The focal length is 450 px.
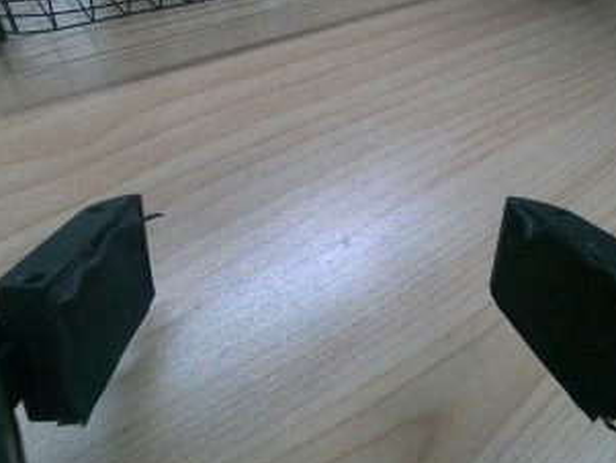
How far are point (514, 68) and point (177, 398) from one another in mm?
202

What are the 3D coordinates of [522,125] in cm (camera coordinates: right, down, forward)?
(9.1, -4.5, 19.0)

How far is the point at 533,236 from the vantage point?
0.294 ft

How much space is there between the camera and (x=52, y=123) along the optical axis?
5.61 inches

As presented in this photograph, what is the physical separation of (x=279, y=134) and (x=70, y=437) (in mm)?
111

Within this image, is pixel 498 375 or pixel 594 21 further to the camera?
pixel 594 21

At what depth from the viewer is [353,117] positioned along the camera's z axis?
0.562ft

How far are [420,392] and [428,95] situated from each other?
0.122 m

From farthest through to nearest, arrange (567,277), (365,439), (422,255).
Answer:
(422,255)
(365,439)
(567,277)

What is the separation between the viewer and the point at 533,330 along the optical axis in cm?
9.2

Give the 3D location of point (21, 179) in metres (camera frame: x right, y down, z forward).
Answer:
(-0.086, -0.016, 0.130)

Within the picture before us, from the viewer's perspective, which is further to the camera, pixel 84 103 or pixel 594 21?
pixel 594 21

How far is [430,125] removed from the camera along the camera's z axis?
7.00 inches

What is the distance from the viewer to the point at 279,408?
0.368 feet

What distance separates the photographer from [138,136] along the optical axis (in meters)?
0.147

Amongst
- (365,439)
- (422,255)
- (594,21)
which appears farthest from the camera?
(594,21)

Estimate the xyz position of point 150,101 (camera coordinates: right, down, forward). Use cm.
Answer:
(-5.6, -4.6, 15.5)

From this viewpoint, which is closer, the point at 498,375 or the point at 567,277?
the point at 567,277

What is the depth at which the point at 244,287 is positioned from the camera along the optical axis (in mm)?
127

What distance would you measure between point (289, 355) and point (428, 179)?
8.4 cm

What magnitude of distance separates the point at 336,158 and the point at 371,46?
70mm

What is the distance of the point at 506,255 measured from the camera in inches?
3.88

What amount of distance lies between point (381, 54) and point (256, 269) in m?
0.120
